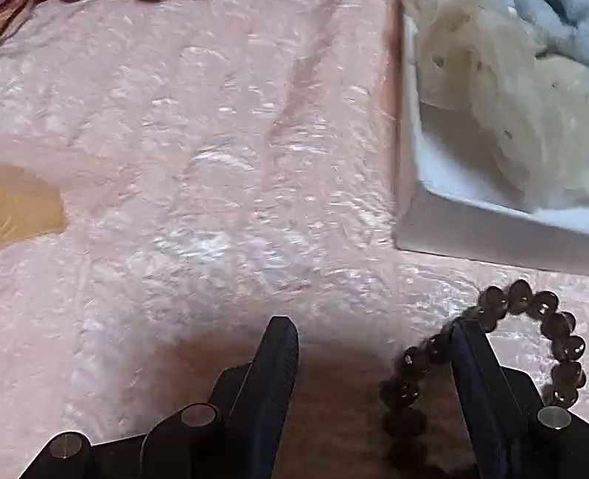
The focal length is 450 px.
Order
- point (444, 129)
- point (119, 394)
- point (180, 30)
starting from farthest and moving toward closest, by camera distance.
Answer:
point (180, 30) > point (444, 129) > point (119, 394)

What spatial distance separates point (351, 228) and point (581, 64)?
5.42 inches

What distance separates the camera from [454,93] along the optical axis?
142 millimetres

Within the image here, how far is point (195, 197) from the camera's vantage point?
0.507 feet

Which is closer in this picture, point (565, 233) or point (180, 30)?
point (565, 233)

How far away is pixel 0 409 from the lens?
0.113 metres

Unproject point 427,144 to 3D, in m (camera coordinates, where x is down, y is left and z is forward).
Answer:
(-0.037, -0.052, 0.170)

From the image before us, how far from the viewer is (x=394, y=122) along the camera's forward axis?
17.4 cm

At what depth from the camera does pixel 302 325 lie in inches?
5.18

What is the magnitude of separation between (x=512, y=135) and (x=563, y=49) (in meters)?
0.087

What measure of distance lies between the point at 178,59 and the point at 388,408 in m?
0.172

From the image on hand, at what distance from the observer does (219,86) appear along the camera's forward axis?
0.614ft

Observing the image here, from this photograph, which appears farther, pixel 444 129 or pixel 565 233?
pixel 444 129

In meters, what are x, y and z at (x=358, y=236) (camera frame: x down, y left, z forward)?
(-0.001, -0.021, 0.148)

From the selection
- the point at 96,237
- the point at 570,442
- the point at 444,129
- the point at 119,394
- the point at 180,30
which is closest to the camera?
the point at 570,442

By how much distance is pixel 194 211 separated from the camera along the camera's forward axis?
0.151 metres

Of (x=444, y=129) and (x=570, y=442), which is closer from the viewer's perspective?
(x=570, y=442)

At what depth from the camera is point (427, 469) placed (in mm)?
110

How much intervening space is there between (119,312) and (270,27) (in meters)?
0.157

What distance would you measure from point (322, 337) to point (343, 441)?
0.031 meters

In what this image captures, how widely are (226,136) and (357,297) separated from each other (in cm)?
8.1

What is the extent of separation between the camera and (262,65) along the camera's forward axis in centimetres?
19.6

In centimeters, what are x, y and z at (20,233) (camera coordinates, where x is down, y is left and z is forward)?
(-0.1, 10.1, 14.5)
